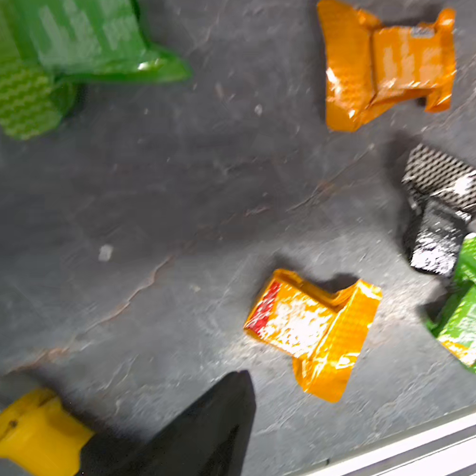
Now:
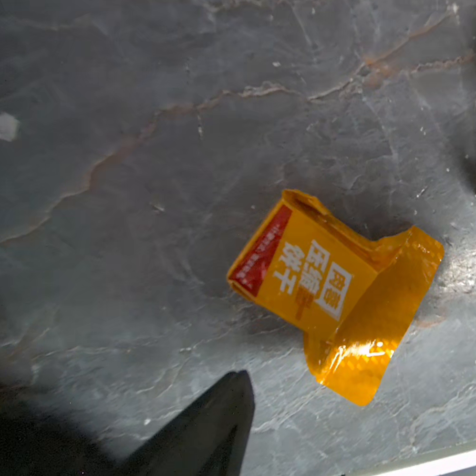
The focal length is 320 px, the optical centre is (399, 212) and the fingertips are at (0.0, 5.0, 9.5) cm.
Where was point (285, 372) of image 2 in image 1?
[282, 388]
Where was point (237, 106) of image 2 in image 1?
[242, 222]
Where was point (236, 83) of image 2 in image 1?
[241, 208]
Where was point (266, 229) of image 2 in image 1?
[266, 295]
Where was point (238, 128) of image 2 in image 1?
[243, 234]
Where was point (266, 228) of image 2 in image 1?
[266, 295]
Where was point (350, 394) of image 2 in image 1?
[327, 396]
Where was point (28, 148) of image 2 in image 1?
[118, 263]
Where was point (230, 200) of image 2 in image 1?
[240, 278]
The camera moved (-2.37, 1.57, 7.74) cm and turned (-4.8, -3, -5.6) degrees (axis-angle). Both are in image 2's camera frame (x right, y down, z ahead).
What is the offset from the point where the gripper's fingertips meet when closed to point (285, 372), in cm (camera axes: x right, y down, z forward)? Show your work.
Same point in image 1: (282, 388)
Lens distortion: small, but non-square pixels can throw off triangulation
Estimated depth ≈ 13.5 cm
Right of the camera ≈ -4.8 cm
Down from the camera ≈ 6.4 cm
Offset = (right, down, depth) - fingertips = (-4.8, 6.4, 13.5) - (0.0, 5.0, 9.5) = (-4.8, 1.4, 4.0) cm
Between the fingers? no
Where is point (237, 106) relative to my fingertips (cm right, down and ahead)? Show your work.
Same point in image 1: (242, 222)
Lens distortion: small, but non-square pixels can throw off triangulation
Estimated depth ≈ 11.3 cm
Right of the camera ≈ -5.8 cm
Down from the camera ≈ -3.5 cm
Offset = (right, down, depth) - fingertips = (-5.8, -3.5, 11.3) - (0.0, 5.0, 9.5) = (-5.8, -8.5, 1.8) cm
Between the fingers? no
